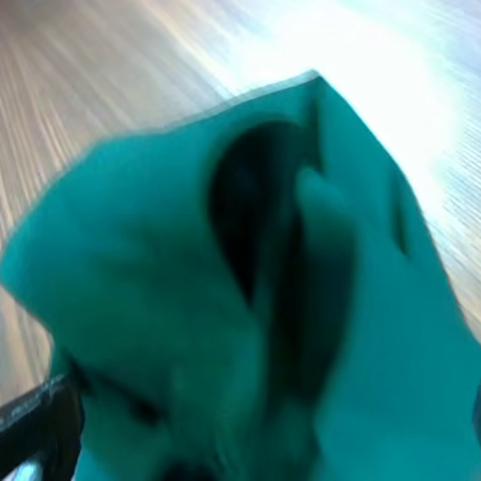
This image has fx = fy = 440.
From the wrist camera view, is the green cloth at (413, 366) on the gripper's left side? no
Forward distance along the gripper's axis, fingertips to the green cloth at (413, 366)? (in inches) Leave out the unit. 3.4
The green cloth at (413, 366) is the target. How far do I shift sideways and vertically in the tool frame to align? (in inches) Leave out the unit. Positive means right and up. 2.3, -2.6
